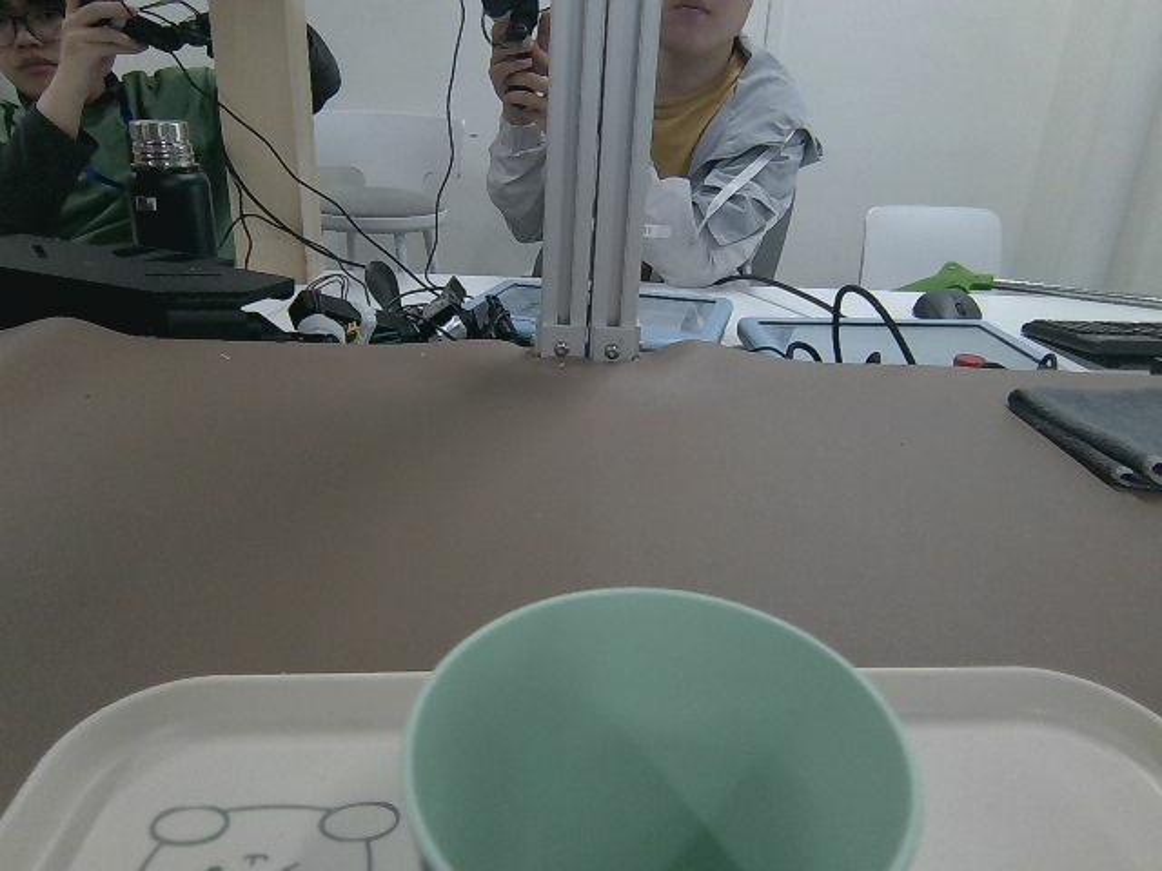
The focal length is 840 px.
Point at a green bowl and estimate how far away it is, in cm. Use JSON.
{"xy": [640, 730], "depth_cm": 16.5}
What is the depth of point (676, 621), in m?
0.158
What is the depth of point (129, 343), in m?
0.546
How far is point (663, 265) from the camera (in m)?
1.189
